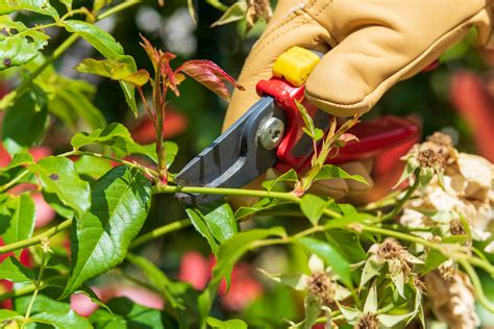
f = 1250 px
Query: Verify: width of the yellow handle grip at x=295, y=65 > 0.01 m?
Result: Yep
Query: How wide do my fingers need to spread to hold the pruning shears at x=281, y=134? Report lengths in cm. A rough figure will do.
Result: 6
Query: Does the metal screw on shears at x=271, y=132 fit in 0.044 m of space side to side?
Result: Yep
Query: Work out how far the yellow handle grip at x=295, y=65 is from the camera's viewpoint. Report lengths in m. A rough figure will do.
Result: 0.72
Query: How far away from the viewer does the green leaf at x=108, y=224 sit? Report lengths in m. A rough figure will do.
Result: 0.68
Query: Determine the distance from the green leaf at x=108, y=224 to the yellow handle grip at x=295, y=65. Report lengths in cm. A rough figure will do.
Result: 14
